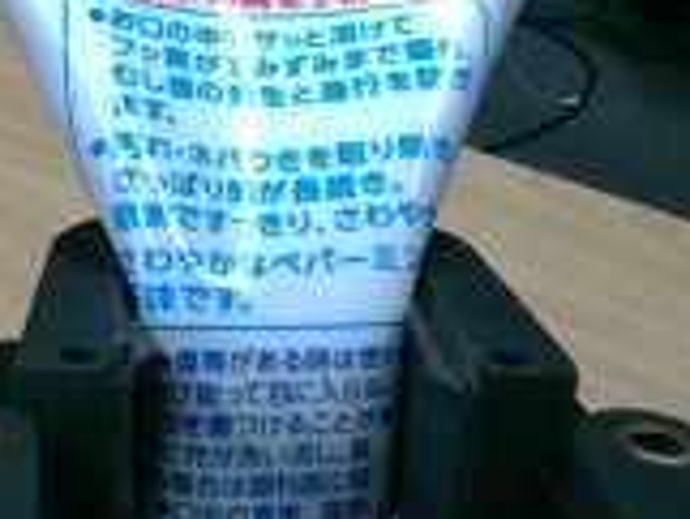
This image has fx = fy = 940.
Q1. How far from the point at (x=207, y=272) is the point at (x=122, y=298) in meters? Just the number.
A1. 0.008

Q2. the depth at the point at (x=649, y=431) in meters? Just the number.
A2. 0.078

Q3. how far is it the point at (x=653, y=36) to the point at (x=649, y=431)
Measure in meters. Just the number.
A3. 1.918

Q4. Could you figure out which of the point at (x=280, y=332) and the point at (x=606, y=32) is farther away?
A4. point at (x=606, y=32)

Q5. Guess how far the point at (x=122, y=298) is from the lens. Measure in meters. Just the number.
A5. 0.085

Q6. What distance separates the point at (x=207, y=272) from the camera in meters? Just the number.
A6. 0.085

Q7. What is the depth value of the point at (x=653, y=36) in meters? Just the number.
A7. 1.868

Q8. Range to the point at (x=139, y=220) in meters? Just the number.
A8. 0.084

